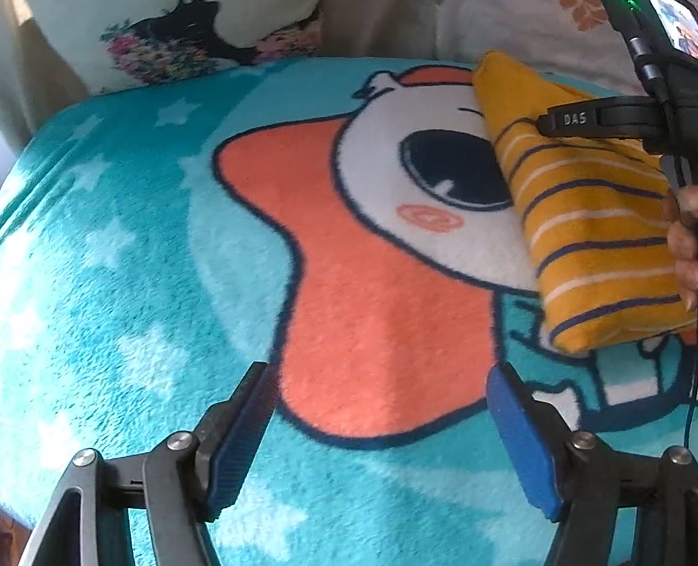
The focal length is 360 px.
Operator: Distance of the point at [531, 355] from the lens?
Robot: 20.5 cm.
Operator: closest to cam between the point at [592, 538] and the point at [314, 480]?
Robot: The point at [592, 538].
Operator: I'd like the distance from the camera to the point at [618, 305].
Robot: 16.9 cm.
